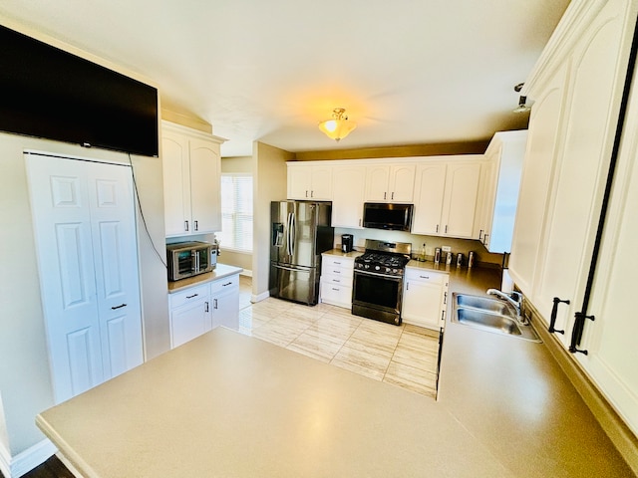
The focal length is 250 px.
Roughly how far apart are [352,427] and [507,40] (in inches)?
81.5

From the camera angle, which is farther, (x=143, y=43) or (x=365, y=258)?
(x=365, y=258)

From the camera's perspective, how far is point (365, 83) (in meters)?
1.98

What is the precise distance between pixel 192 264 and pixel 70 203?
4.06 feet

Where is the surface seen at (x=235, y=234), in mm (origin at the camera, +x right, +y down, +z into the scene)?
(-1927, -104, 5879)

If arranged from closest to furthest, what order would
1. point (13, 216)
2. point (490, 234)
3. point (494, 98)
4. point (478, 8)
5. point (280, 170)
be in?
point (478, 8) < point (13, 216) < point (494, 98) < point (490, 234) < point (280, 170)

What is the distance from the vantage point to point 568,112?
96 centimetres

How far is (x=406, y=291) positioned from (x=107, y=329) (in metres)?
3.37

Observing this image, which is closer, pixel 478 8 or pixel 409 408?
pixel 409 408

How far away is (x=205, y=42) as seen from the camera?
1.55 meters

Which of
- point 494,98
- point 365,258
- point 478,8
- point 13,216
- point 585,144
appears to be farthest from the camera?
point 365,258

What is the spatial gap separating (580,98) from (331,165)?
3.62 m

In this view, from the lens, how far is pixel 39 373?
1.58m

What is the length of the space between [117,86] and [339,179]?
3087mm

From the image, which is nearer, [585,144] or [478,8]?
[585,144]

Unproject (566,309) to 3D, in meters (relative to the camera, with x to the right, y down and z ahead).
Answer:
(0.82, 0.23, 0.84)

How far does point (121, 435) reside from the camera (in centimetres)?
83

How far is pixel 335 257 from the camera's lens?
165 inches

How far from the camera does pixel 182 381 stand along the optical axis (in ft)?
3.59

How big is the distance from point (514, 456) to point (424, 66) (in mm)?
2073

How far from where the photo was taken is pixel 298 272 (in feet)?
14.2

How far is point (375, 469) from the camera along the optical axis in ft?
2.47

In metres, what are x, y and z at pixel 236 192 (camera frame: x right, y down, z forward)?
(-1.86, -1.05, 5.74)
